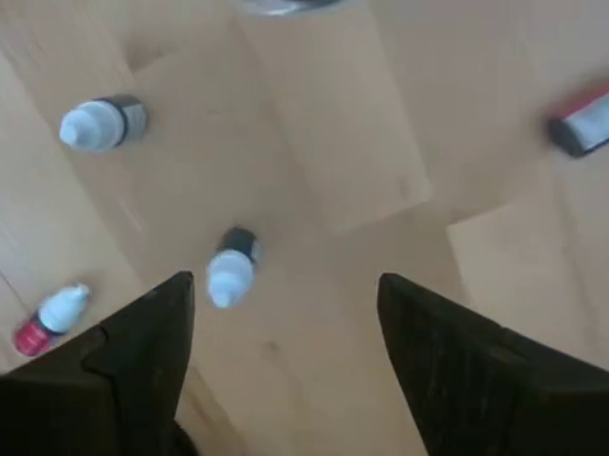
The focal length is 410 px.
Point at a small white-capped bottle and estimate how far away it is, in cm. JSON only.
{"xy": [232, 268], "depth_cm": 15.5}
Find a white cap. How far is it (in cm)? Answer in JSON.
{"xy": [63, 306], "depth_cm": 19.5}
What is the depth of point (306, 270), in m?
0.19
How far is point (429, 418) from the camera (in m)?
0.08
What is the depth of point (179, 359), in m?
0.09
